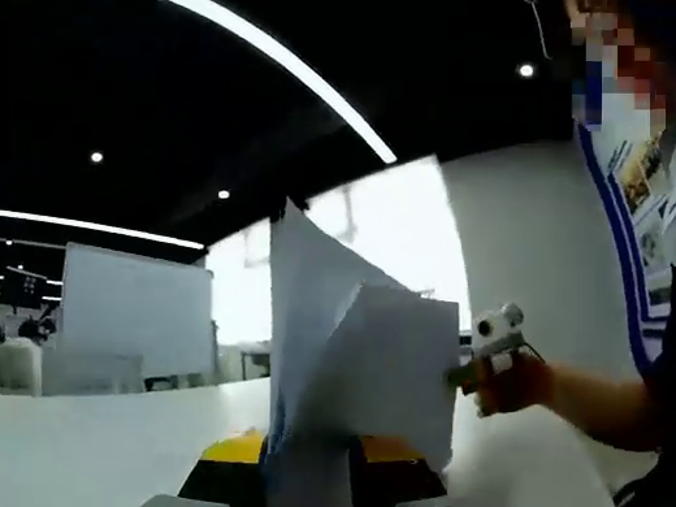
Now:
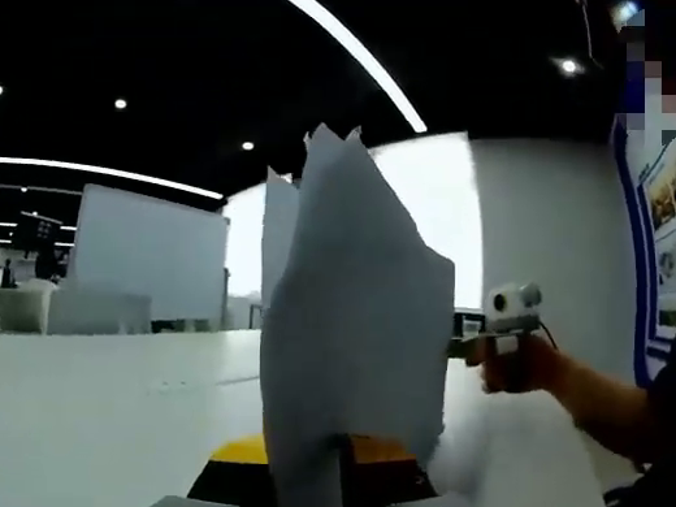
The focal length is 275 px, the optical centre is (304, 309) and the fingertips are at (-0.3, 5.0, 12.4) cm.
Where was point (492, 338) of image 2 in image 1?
[487, 359]
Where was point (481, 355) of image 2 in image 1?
[480, 377]
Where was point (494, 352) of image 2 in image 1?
[491, 373]
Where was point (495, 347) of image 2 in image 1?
[492, 367]
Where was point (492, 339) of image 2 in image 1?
[487, 360]
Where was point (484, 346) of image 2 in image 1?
[481, 367]
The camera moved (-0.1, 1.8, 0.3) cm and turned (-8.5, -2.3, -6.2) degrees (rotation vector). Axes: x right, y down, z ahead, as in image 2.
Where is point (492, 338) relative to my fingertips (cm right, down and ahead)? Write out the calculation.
Match in image 1: (487, 359)
Lens distortion: too large to triangulate
Depth by eye ≈ 26.9 cm
Right of the camera ≈ 22.3 cm
Down from the camera ≈ 3.4 cm
Offset = (right, down, depth) − fingertips = (22.3, 3.4, 26.9) − (-0.3, 5.0, 12.4) = (22.6, -1.6, 14.5) cm
Between the fingers? no
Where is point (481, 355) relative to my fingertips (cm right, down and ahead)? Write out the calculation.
Match in image 1: (480, 377)
Lens distortion: too large to triangulate
Depth by eye ≈ 26.5 cm
Right of the camera ≈ 20.4 cm
Down from the camera ≈ 5.3 cm
Offset = (right, down, depth) − fingertips = (20.4, 5.3, 26.5) − (-0.3, 5.0, 12.4) = (20.7, 0.3, 14.1) cm
Between the fingers? no
